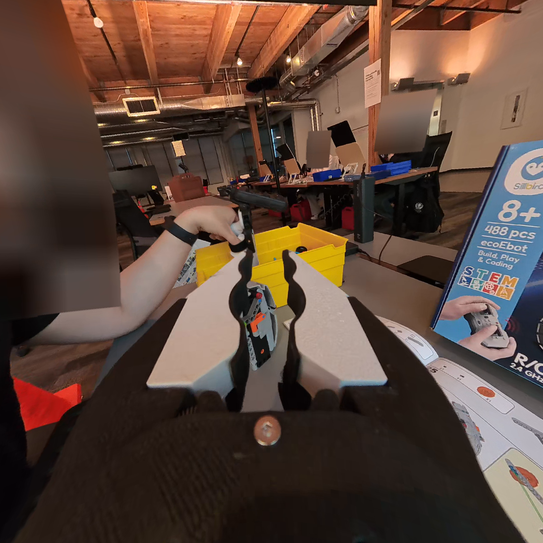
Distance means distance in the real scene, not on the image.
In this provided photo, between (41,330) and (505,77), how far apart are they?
27.430 feet

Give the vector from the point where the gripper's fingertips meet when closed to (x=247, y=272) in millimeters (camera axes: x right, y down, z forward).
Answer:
(-12, 14, -24)

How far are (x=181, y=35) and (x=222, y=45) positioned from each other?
868 millimetres

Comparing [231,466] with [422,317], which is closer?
[231,466]

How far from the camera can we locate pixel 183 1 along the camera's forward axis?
2.187 metres

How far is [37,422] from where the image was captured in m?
0.888

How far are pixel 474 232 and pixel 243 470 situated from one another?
1.095ft

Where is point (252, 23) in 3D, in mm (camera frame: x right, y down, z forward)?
(-361, -4625, 4246)

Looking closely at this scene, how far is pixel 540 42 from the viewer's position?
4438mm

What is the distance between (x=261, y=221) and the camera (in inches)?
188.12

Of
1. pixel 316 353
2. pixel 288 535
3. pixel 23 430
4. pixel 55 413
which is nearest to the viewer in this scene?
pixel 288 535

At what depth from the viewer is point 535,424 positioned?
200mm

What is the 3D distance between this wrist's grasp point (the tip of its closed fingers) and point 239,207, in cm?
34.2

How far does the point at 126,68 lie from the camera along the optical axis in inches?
191.11

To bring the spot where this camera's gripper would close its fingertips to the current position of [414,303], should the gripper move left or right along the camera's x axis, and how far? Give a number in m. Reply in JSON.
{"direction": "right", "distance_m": 0.244}

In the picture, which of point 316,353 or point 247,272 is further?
point 247,272

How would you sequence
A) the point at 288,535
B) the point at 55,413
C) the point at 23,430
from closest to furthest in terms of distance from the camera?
1. the point at 288,535
2. the point at 23,430
3. the point at 55,413

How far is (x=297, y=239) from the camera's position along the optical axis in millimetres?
615

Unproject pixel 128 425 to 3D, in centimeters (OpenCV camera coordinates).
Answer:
(-3.4, 3.7, 5.4)

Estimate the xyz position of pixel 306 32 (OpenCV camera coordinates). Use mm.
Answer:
(716, -4892, 4672)

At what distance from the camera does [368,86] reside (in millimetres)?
2952

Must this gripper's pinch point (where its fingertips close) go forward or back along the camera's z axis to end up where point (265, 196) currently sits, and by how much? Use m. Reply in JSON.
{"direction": "forward", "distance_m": 0.311}

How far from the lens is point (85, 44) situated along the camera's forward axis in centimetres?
391.8

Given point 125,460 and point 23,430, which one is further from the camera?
point 23,430

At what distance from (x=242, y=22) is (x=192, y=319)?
19.974 ft

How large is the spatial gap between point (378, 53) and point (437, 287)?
3644 mm

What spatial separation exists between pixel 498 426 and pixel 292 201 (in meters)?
4.152
